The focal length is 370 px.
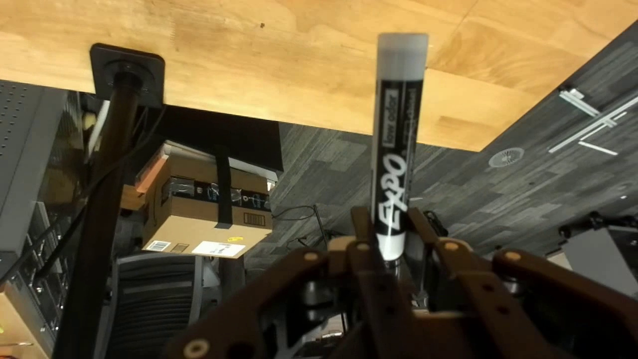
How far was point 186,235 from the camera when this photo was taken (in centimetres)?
103.6

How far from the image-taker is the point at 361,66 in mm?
457

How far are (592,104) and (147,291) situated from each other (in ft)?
8.319

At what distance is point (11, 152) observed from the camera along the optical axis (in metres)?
0.909

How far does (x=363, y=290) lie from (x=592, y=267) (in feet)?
14.756

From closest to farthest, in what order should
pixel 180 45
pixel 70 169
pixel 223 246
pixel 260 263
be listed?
pixel 180 45, pixel 223 246, pixel 70 169, pixel 260 263

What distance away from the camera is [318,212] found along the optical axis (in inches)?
100.35

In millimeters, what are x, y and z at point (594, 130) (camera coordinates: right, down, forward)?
(1659, -307, 2223)

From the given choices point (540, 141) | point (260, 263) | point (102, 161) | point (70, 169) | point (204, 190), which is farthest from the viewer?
point (260, 263)

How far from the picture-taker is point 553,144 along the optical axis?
2.319m

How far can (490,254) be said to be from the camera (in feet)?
13.288

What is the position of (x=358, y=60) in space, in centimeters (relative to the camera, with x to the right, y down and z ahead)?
(4.6, -14.8, 44.7)

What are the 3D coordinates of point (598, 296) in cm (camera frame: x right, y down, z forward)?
(7.6, 3.2, 10.0)

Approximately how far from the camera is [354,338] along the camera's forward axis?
0.088 m

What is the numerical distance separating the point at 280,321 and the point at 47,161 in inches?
43.56

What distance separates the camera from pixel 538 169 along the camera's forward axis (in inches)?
101.30

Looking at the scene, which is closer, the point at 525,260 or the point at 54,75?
the point at 525,260

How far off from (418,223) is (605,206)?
13.608 feet

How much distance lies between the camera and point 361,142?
6.350ft

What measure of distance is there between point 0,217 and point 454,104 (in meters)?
0.960

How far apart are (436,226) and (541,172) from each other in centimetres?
84.6

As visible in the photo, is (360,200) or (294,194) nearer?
(294,194)
